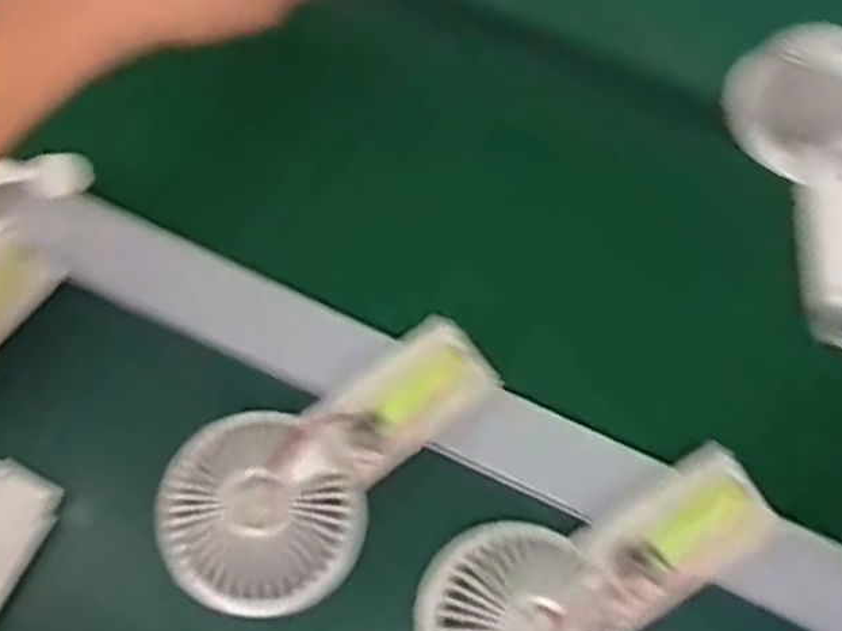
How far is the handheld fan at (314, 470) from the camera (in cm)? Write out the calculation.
Edges: (437, 317), (205, 608)
Actual size ~ 17.0 cm
Size in pixels = sqrt((437 - 205)**2 + (608 - 317)**2) = 372 px
Focal length ~ 930 px
Distance = focal length * actual size / size in pixels = 930 * 17.0 / 372 = 42.5 cm
